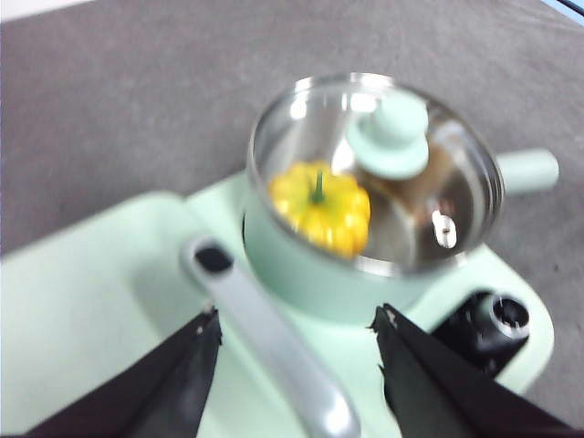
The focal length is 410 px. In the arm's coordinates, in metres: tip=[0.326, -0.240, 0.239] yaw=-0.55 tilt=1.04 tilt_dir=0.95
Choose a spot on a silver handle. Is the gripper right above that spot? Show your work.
Silver handle: at (325, 411)
Where the gripper would land: (275, 421)
Offset right in the picture ≈ 0.021 m
Offset up in the picture ≈ -0.001 m
Picture right, in the arm's axes = (cos(yaw), sin(yaw)) = (cos(-0.55), sin(-0.55)) = (0.853, -0.523)
Picture up, in the arm's axes = (-sin(yaw), cos(yaw)) = (0.523, 0.853)
Move = offset right · picture right + offset up · picture up = 0.021 · (0.853, -0.523) + (-0.001) · (0.523, 0.853) = (0.017, -0.012) m
Goal = tip + move = (0.326, -0.240) + (0.017, -0.012) = (0.343, -0.252) m
Distance to move = √(0.017² + (-0.012)²) = 0.021 m
Lined up (within 0.02 m)? 0.021 ≥ 0.02, so no
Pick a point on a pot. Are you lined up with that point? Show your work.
Pot: at (295, 132)
Where the gripper would land: (275, 421)
Offset right in the picture ≈ 0.006 m
Offset up in the picture ≈ 0.182 m
Picture right, in the arm's axes = (cos(yaw), sin(yaw)) = (cos(-0.55), sin(-0.55)) = (0.853, -0.523)
Picture up, in the arm's axes = (-sin(yaw), cos(yaw)) = (0.523, 0.853)
Move = offset right · picture right + offset up · picture up = 0.006 · (0.853, -0.523) + 0.182 · (0.523, 0.853) = (0.100, 0.152) m
Goal = tip + move = (0.326, -0.240) + (0.100, 0.152) = (0.426, -0.088) m
Distance to move = √(0.100² + 0.152²) = 0.182 m
Lined up (within 0.02 m)? 0.182 ≥ 0.02, so no
